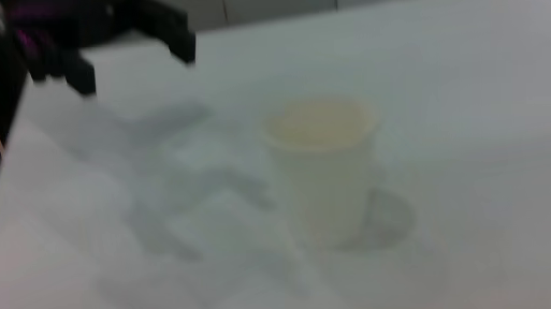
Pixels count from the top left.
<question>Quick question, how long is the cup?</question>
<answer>The true length of the cup, not its pixel size, is 10.0 centimeters.</answer>
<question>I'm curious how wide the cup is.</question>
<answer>The breadth of the cup is about 6.3 centimeters.</answer>
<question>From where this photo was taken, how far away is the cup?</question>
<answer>The distance between the camera and the cup comes out to 39.0 centimeters.</answer>
